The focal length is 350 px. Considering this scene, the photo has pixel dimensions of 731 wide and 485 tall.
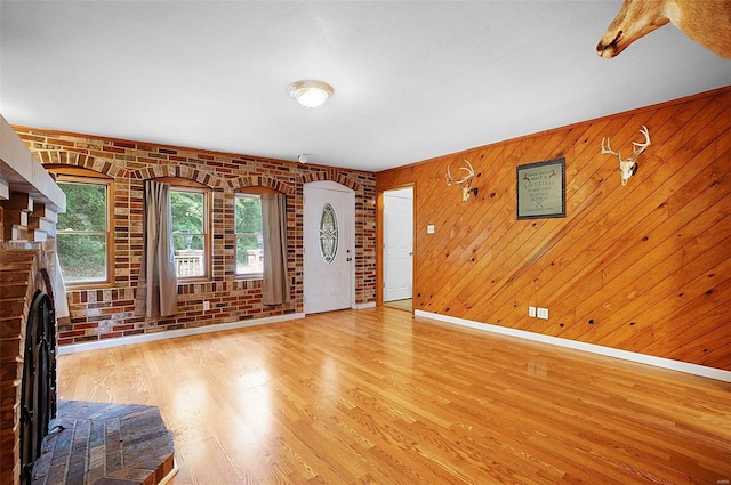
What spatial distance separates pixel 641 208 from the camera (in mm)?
3316

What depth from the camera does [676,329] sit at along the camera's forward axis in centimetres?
312

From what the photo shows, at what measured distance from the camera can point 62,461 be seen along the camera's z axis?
164 cm

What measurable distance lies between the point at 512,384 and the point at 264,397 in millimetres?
1968

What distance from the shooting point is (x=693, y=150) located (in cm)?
303

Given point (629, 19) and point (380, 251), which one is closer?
point (629, 19)

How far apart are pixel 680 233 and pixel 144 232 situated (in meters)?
5.56

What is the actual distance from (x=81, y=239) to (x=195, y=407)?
2.74 meters

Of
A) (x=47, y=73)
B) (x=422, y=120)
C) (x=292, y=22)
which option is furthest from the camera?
(x=422, y=120)

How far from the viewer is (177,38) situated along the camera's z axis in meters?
2.08

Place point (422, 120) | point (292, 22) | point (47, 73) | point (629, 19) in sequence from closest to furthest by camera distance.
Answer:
1. point (629, 19)
2. point (292, 22)
3. point (47, 73)
4. point (422, 120)

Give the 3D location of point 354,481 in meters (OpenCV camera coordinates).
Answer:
(-0.05, 1.17, 1.72)

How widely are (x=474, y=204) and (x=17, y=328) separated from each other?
4492 mm

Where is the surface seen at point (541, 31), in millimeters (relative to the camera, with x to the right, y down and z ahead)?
(1023, -1225, 2039)

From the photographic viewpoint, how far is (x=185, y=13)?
1.85 m

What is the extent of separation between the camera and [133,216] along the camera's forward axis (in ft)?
13.8

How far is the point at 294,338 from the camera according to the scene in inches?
169

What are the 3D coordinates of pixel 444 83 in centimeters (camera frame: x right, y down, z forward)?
(61, -122, 269)

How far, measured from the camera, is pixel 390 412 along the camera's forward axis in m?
2.40

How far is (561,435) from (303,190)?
14.8ft

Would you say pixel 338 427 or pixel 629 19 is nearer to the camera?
pixel 629 19

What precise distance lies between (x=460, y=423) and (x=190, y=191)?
4.19m

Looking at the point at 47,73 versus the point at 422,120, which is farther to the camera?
the point at 422,120
